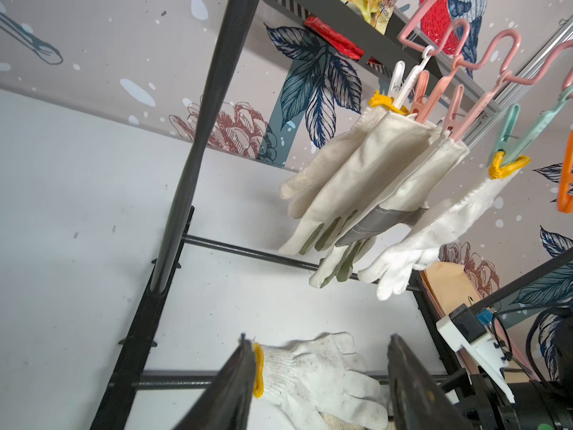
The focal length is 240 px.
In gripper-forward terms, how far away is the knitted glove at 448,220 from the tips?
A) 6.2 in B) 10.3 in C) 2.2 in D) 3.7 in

A

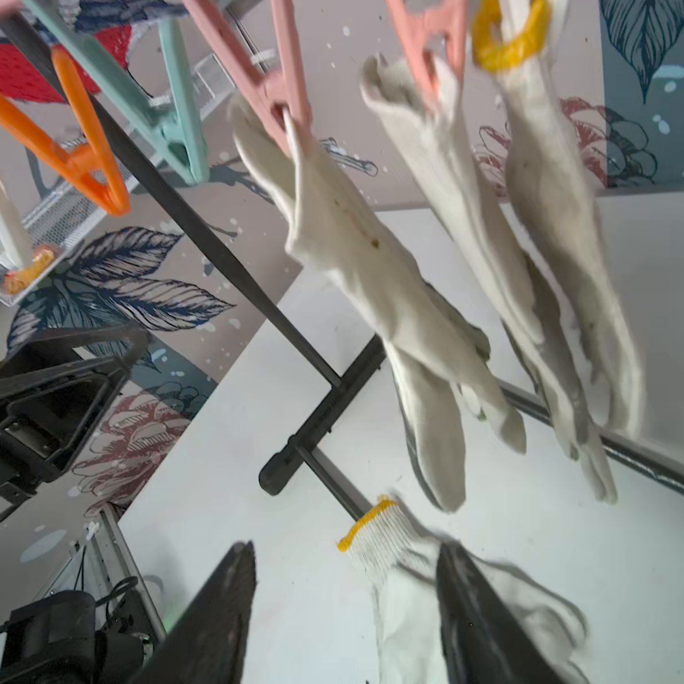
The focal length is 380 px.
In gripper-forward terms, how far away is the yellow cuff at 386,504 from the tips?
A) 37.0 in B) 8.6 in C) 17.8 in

B

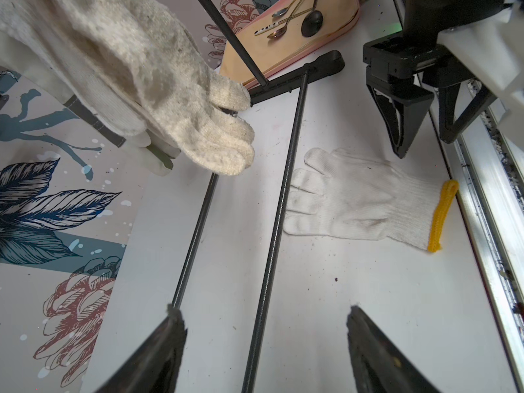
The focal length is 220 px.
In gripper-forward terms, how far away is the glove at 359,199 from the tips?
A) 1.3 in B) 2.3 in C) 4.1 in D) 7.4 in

D

